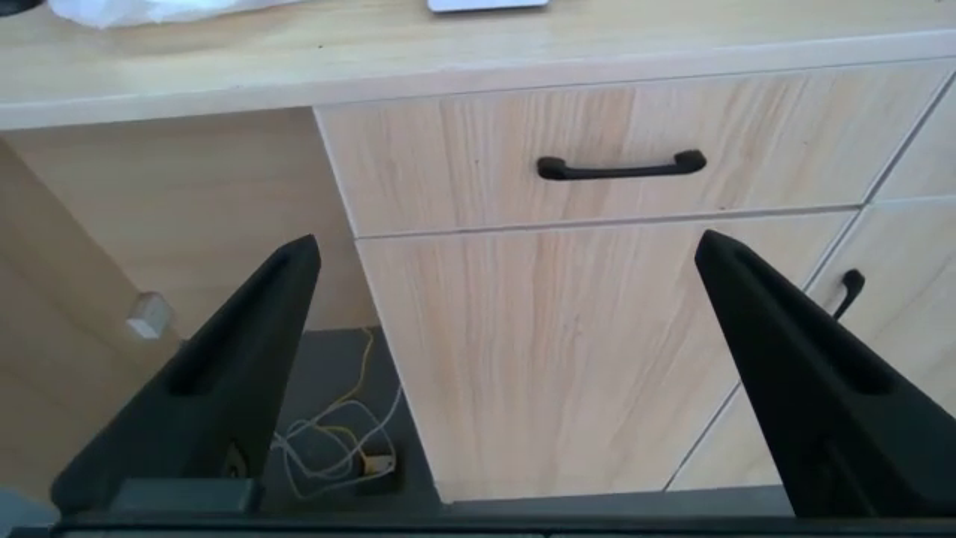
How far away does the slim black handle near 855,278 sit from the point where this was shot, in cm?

56.6 centimeters.

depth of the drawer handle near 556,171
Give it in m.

0.395 meters from the camera.

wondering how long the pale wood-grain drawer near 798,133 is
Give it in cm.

Roughly 47.7 centimeters at its longest.

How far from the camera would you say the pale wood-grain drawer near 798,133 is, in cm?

Approximately 39.6 centimeters.

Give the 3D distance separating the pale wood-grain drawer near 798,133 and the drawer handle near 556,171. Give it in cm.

Somewhere around 20.1 centimeters.

